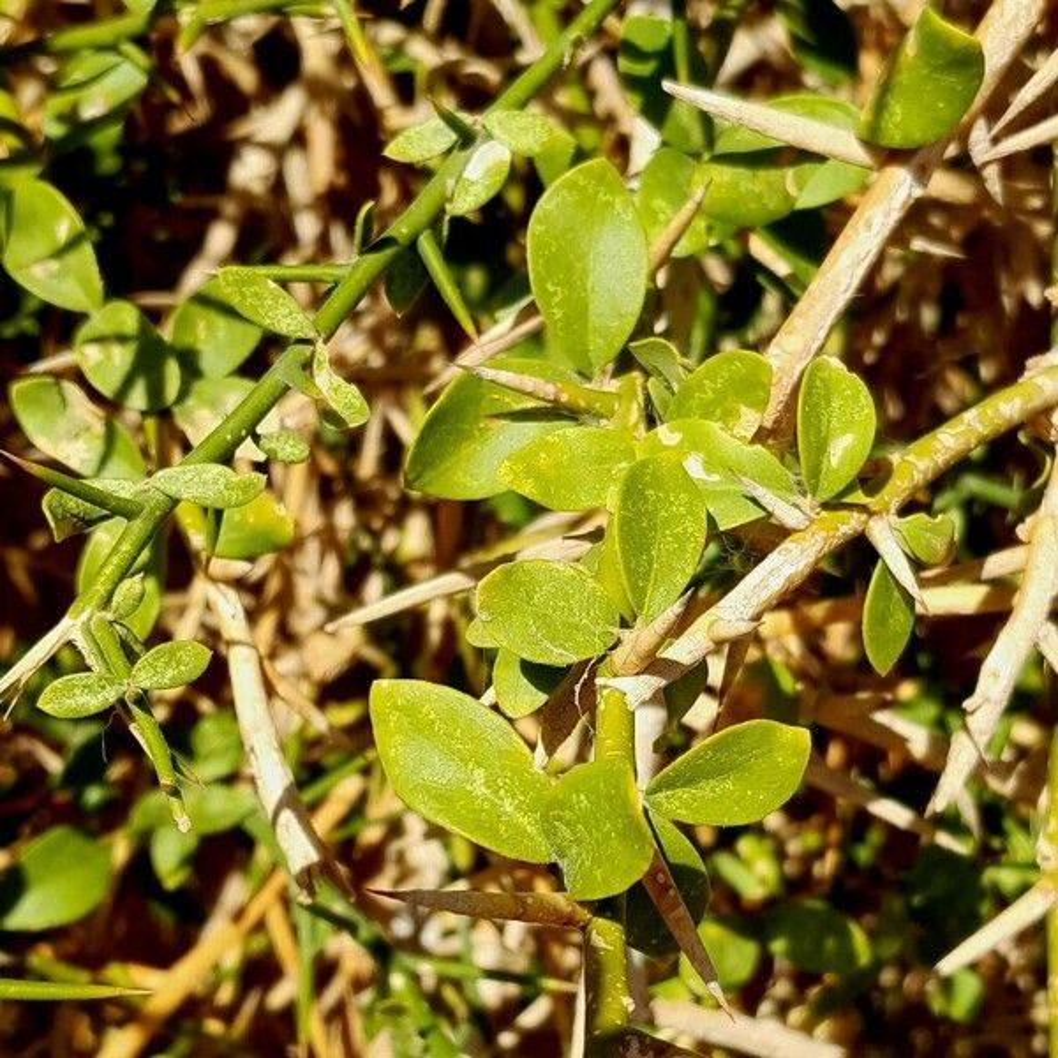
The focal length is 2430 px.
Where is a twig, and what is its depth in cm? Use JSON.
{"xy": [268, 750], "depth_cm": 27.6}
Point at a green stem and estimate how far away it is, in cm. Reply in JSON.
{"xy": [605, 977], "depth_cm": 19.4}
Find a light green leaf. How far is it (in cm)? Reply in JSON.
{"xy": [588, 263], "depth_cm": 23.6}
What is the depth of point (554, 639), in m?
0.204
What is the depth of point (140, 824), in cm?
31.9
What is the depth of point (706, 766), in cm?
19.6
